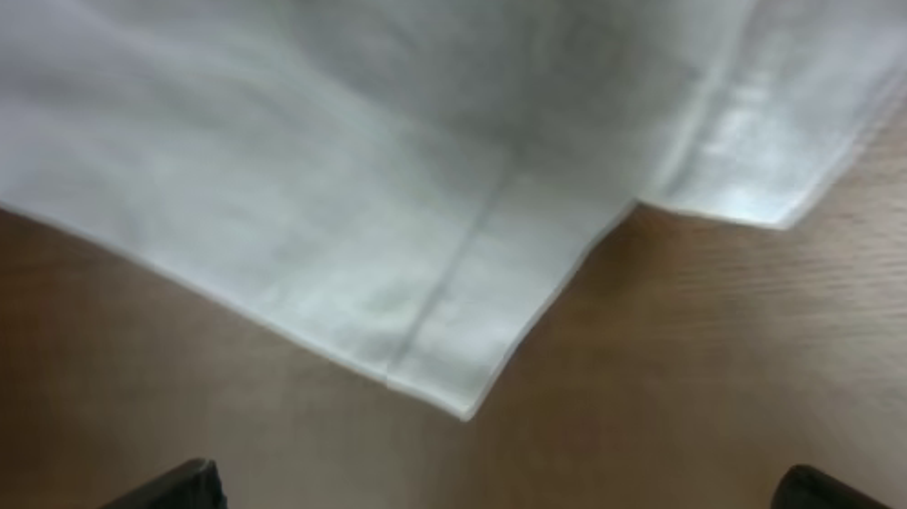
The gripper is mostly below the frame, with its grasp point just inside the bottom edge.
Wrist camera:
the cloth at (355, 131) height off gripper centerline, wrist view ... 5.1 cm up
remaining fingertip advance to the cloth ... 3.4 cm
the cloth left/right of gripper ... left
